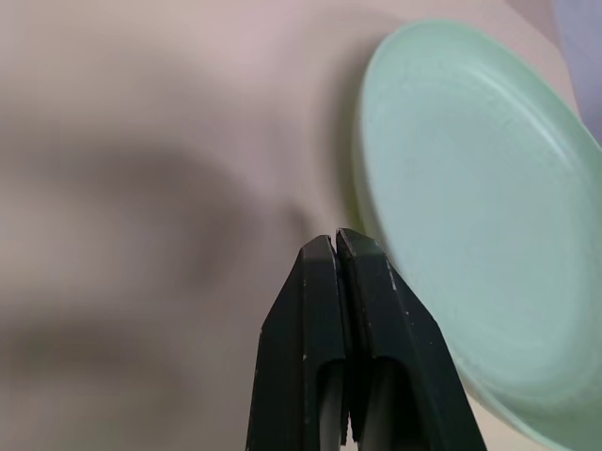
1. How far apart are the surface at (x=321, y=212) and the surface at (x=318, y=303) in real space, point to point?
Around 0.070 meters.
2. Tell me whether the surface at (x=252, y=106) is closer to the camera than the surface at (x=592, y=272). Write 1 for yes and 0 for no.
1
3. Can you estimate how far the surface at (x=252, y=106) is from the surface at (x=527, y=338)?
Around 0.153 meters.
4. Estimate the true distance between the surface at (x=586, y=361) and the surface at (x=592, y=272).
Around 0.056 meters.
5. Compare the depth of the surface at (x=321, y=212) and the surface at (x=318, y=303). Which is farther?
The surface at (x=321, y=212).
